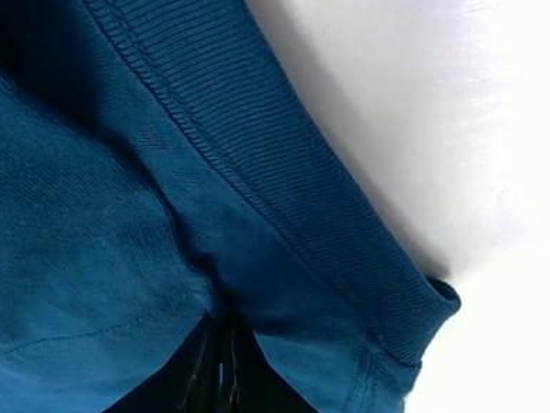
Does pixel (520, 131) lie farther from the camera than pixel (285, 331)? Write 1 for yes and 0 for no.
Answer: 0
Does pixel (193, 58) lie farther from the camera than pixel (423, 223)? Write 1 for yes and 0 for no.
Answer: 0
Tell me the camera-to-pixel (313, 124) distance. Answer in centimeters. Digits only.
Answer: 10
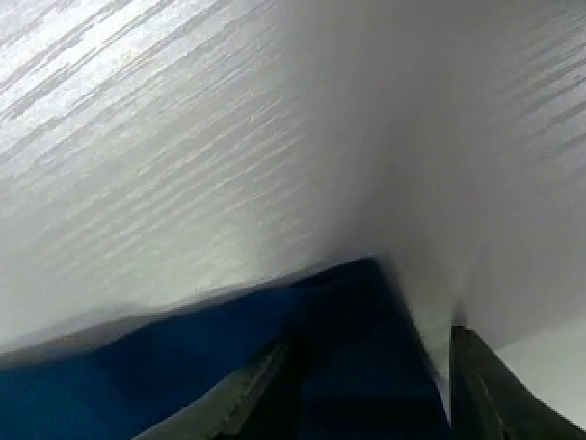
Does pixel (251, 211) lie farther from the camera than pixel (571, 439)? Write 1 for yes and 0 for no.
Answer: 1
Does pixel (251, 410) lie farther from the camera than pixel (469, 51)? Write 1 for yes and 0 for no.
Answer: 0
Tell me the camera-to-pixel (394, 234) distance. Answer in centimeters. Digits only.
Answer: 13
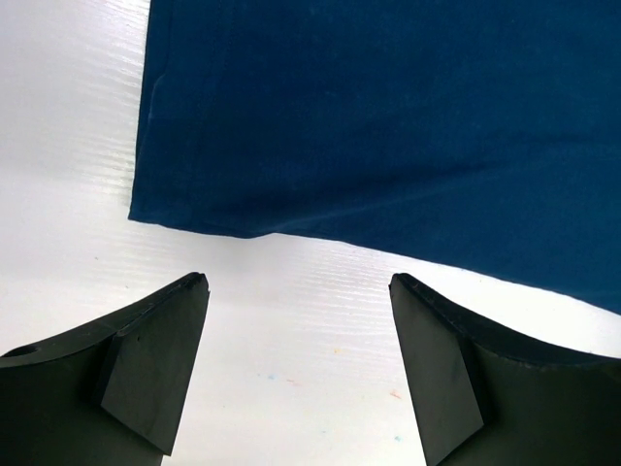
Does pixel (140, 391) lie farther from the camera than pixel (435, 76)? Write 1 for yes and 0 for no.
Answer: 0
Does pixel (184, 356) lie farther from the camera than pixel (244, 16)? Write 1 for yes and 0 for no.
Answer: 0
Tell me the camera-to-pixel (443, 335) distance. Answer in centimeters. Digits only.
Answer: 9
